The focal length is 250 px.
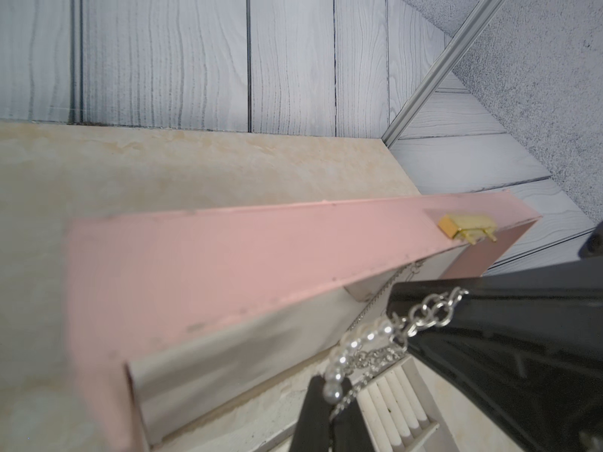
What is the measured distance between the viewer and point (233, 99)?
15.68 inches

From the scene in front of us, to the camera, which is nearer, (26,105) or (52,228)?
(52,228)

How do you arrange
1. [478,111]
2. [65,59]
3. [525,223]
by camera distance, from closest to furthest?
1. [525,223]
2. [65,59]
3. [478,111]

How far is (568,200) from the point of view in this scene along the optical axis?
47.3cm

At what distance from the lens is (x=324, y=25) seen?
15.65 inches

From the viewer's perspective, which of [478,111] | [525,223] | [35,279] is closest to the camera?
[525,223]

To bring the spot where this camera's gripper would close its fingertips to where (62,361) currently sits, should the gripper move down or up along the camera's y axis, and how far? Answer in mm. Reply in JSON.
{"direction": "down", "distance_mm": 43}

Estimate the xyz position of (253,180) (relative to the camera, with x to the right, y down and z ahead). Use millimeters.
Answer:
(-71, -64, 401)

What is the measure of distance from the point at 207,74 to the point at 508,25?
596mm

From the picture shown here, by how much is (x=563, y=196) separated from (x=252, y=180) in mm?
614

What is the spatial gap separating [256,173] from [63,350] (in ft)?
0.94

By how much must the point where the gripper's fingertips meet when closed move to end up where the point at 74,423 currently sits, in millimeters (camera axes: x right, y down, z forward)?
(-171, 79, 97)

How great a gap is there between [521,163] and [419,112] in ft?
0.85

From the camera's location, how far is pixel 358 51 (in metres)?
0.46

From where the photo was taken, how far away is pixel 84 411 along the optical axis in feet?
0.64

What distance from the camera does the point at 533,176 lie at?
0.51m

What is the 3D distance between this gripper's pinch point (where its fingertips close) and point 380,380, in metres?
0.18

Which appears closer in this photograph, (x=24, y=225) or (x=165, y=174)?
(x=24, y=225)

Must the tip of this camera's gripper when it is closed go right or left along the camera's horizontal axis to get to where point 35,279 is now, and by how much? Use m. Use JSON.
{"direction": "left", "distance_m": 0.227}

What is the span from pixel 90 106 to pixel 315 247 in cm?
36.6

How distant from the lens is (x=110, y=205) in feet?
0.94

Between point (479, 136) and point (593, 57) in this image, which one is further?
point (479, 136)

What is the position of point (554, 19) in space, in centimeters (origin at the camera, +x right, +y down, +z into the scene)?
(46.8, -35.9, 44.7)

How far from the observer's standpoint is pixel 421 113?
64.9 centimetres

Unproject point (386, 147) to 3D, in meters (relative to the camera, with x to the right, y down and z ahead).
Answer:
(0.239, -0.203, 0.696)

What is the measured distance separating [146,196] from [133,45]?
0.498ft

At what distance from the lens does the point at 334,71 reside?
459 mm
